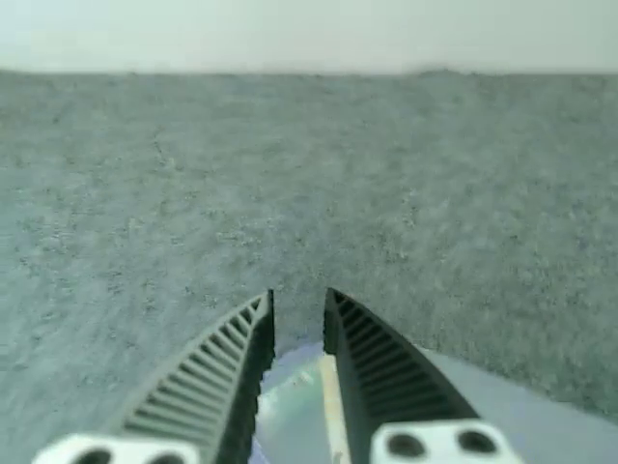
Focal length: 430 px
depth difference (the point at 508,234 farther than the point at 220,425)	312 mm.
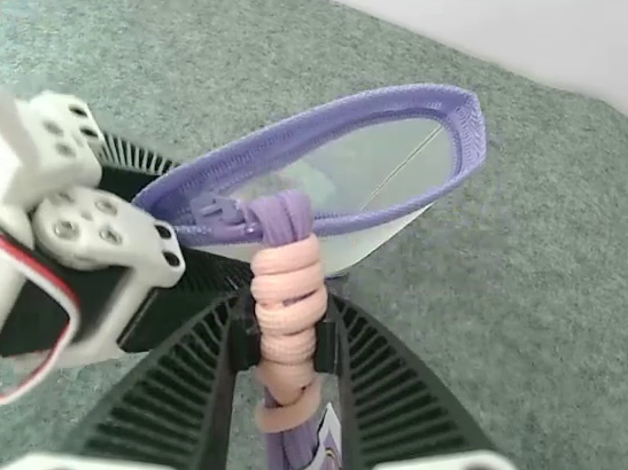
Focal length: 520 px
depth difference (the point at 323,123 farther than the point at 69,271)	43 mm.
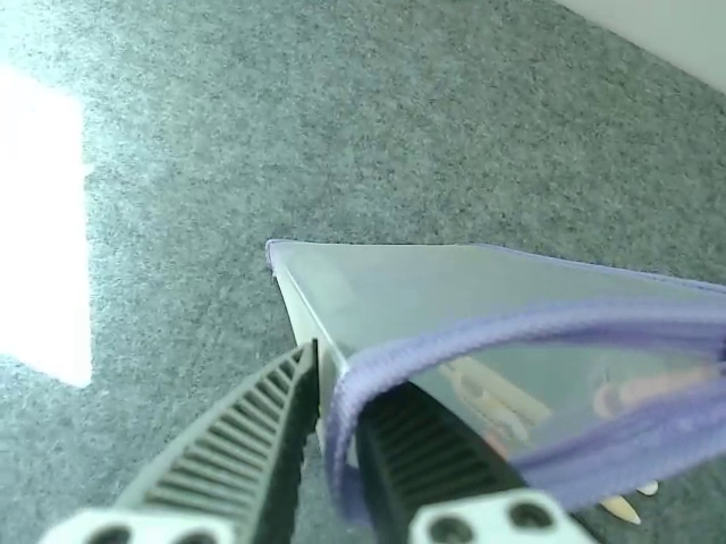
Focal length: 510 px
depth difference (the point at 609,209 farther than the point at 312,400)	244 mm.
